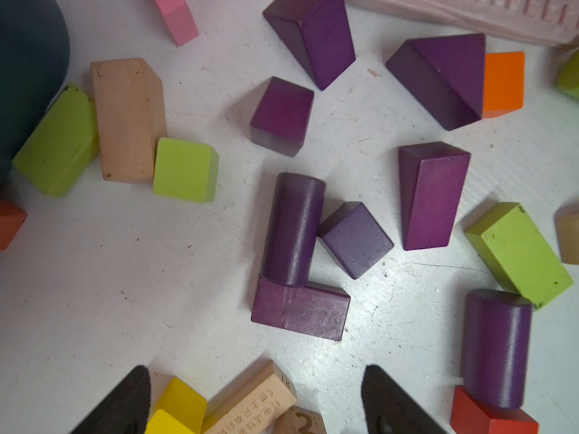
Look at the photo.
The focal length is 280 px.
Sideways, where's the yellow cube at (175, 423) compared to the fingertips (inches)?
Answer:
Left: 1.9 in
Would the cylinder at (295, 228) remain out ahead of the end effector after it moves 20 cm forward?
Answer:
No
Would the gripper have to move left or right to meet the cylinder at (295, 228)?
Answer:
Right
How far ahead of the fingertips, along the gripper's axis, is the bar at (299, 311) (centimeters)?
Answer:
~6.8 cm
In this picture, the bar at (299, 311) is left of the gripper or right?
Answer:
Right
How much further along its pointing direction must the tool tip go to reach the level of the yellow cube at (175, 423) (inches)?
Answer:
~1.3 in
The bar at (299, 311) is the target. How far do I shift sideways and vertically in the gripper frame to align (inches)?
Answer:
Right: 1.1 in, down: 1.3 in
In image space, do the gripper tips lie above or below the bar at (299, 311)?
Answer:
Below
